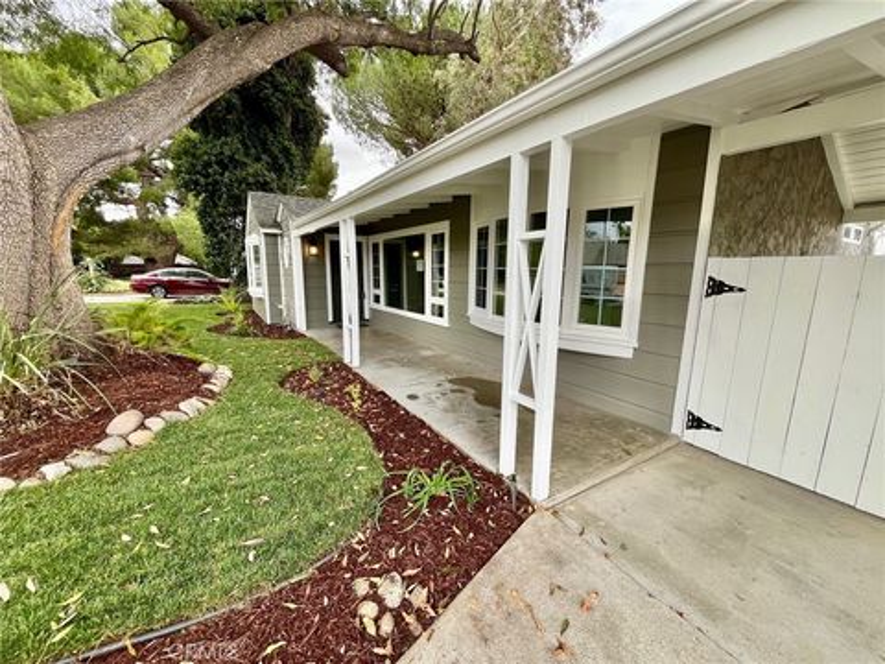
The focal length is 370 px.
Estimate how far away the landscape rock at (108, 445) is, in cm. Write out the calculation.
Opposite edges: (96, 450), (125, 440)
True size ≈ 24.6 cm
Size in the image = sqrt((125 - 96)^2 + (450 - 440)^2) = 31 px
Distance = focal length * true size / size in the image = 370 * 24.6 / 31 = 293.6 cm
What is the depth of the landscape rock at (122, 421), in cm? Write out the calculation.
Opposite edges: (106, 434), (142, 413)
True size ≈ 34.7 cm
Size in the image = sqrt((142 - 106)^2 + (434 - 413)^2) = 42 px
Distance = focal length * true size / size in the image = 370 * 34.7 / 42 = 305.7 cm
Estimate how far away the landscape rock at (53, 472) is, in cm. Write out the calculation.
Opposite edges: (40, 476), (70, 466)
True size ≈ 21.8 cm
Size in the image = sqrt((70 - 40)^2 + (476 - 466)^2) = 32 px
Distance = focal length * true size / size in the image = 370 * 21.8 / 32 = 252.1 cm
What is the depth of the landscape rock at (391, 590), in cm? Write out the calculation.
Opposite edges: (392, 571), (392, 609)
True size ≈ 18.4 cm
Size in the image = 609 - 571 = 38 px
Distance = focal length * true size / size in the image = 370 * 18.4 / 38 = 179.2 cm
